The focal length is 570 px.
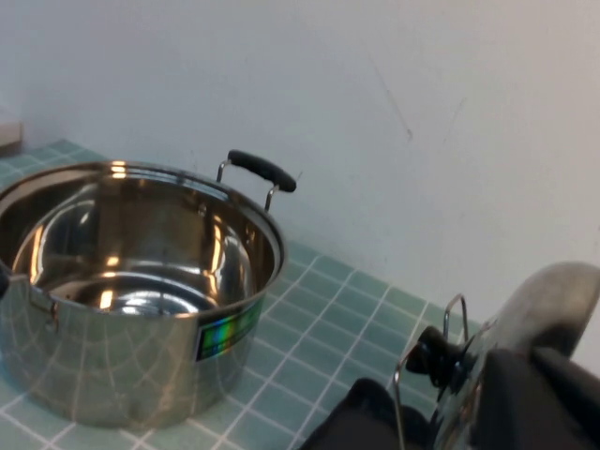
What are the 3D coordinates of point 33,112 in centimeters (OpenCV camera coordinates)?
(-41.3, -19.5, 89.4)

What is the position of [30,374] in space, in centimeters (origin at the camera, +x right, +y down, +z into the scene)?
(-19.2, 9.8, 41.1)

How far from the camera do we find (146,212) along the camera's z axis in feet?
1.820

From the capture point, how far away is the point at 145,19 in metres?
0.740

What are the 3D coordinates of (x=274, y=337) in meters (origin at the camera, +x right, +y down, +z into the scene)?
(-0.023, 0.098, 0.551)

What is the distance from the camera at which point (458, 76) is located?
0.619 meters

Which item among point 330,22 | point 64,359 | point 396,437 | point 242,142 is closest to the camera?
point 64,359

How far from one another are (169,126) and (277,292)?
33.0 cm

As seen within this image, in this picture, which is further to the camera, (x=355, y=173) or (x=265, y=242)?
(x=355, y=173)

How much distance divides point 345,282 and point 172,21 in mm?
397

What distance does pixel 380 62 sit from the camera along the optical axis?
646mm

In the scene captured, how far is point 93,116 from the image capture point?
851 mm

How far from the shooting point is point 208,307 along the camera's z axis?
1.813 ft

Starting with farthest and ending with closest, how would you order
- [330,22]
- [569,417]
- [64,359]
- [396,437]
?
[330,22], [396,437], [64,359], [569,417]

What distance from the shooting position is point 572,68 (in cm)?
57.3

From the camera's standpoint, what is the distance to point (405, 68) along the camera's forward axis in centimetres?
63.8

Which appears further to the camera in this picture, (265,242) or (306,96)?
(306,96)

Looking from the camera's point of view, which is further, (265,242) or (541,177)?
(541,177)

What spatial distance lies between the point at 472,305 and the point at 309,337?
0.266 metres

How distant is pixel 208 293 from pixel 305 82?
29.6cm

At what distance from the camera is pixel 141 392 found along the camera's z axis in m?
0.409

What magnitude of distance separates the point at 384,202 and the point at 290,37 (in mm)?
230
